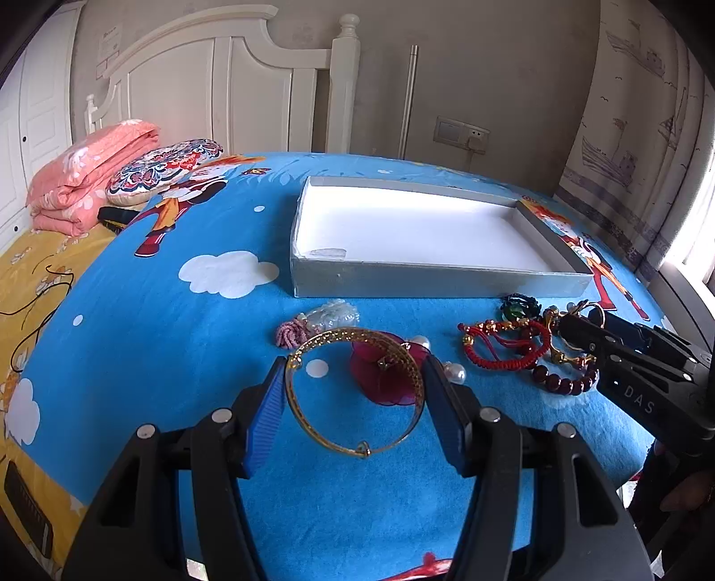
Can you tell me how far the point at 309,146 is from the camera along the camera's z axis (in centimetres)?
80.0

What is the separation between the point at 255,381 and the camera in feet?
0.46

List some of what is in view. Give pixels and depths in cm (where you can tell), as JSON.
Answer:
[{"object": "patterned cushion", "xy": [166, 168], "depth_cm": 49.8}, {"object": "folded pink quilt", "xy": [90, 174]}, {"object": "curtain", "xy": [635, 148]}, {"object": "clear bag", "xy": [309, 324]}, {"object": "gold bangle", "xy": [313, 431]}, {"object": "empty grey box", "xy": [425, 279], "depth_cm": 18.8}]

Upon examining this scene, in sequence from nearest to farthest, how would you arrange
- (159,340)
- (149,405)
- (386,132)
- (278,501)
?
(278,501) < (149,405) < (159,340) < (386,132)

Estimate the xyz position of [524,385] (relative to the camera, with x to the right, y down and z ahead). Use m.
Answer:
(0.110, 0.060, 0.150)

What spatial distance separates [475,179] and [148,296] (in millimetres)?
572

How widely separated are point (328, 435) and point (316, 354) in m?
0.05

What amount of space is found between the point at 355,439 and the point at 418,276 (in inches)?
4.45

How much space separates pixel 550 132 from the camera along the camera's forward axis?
62.4 centimetres

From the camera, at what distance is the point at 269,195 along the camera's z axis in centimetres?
32.0

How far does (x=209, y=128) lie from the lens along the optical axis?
2.565 feet

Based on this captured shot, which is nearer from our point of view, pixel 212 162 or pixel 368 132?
pixel 212 162

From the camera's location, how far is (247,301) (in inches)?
7.24

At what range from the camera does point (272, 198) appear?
1.030 ft

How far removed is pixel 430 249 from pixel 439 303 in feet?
0.24

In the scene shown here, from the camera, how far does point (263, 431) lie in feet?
0.25

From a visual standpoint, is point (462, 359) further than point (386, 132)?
No

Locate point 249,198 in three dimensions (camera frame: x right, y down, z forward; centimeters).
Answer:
(-13.5, -12.1, 31.4)
